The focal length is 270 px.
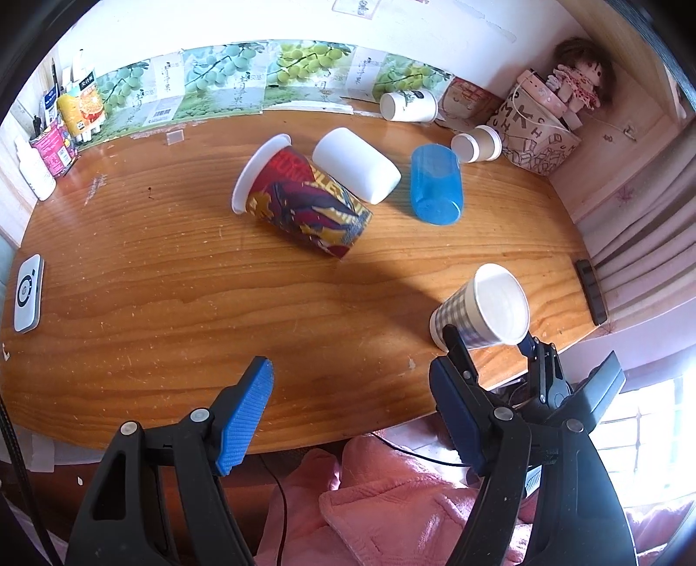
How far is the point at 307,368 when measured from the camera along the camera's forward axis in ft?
0.731

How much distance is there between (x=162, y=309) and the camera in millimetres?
205

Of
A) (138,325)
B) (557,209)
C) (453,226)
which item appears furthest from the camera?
(557,209)

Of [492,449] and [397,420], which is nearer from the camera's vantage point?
[492,449]

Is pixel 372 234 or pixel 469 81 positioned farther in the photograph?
pixel 469 81

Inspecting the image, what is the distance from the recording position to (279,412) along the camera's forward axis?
0.203 metres

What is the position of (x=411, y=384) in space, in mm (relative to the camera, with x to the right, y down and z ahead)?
(59, 89, 241)

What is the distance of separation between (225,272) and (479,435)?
0.779 feet

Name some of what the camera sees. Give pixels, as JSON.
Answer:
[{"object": "doll", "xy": [579, 85]}]

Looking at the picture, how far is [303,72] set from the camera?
359mm

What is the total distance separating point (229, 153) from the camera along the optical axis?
28.8cm

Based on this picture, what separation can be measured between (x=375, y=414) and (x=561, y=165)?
0.739m

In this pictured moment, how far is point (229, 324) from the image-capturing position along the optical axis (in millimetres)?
219

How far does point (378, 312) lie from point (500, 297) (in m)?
0.116

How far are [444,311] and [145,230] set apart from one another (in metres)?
0.324

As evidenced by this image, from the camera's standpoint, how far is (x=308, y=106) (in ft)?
1.182

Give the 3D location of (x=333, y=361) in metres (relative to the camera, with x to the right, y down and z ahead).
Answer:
(-0.013, 0.062, 0.231)

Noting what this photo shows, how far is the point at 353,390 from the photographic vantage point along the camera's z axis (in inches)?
8.88
